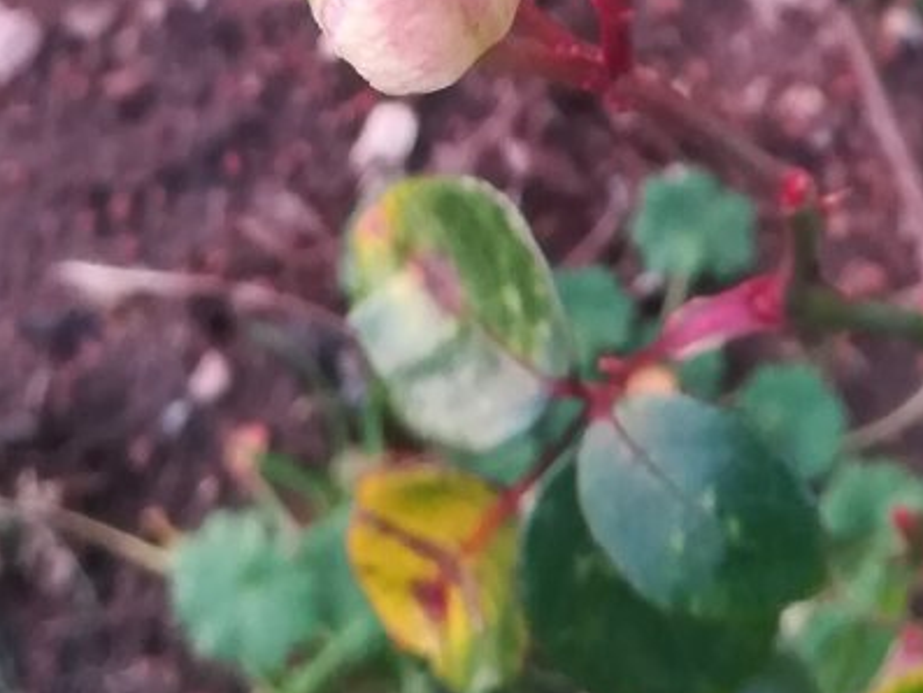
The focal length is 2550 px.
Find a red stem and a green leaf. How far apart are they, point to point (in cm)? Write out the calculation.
Red stem: pixel (531, 22), depth ≈ 24.6 cm
Green leaf: pixel (456, 310), depth ≈ 30.1 cm
Difference in the image plane ≈ 3.4 cm
Depth difference = 30.1 - 24.6 = 5.5 cm
Straight-line distance = √(difference in the image plane² + depth difference²) = √(3.4² + 5.5²) = 6.5 cm
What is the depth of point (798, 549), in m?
0.271
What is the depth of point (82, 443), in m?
0.450
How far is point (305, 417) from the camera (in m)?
0.451
